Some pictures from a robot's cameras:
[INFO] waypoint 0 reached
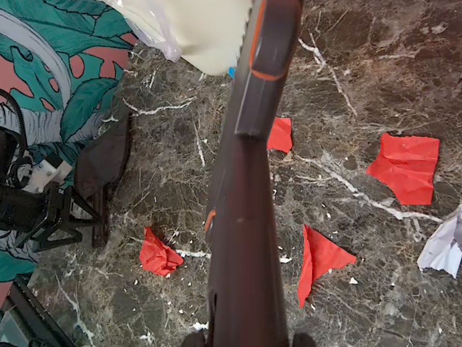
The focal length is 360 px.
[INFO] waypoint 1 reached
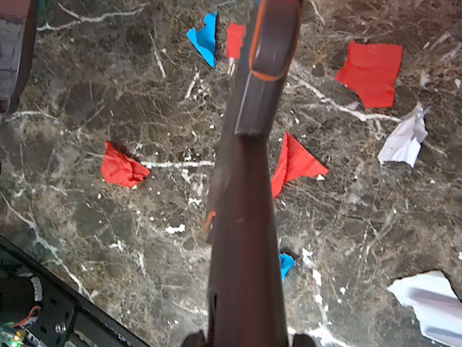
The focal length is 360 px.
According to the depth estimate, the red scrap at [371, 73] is 15.0 inches from the camera.
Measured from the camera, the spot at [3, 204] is 26.5 inches away.
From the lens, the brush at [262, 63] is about 4.6 inches away.
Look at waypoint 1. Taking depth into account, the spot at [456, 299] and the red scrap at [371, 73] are 8.7 inches apart.
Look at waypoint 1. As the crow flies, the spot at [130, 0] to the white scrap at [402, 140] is 19.1 inches.
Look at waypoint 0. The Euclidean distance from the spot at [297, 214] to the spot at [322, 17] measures 10.6 inches.
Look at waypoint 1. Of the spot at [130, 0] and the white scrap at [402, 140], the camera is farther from the spot at [130, 0].
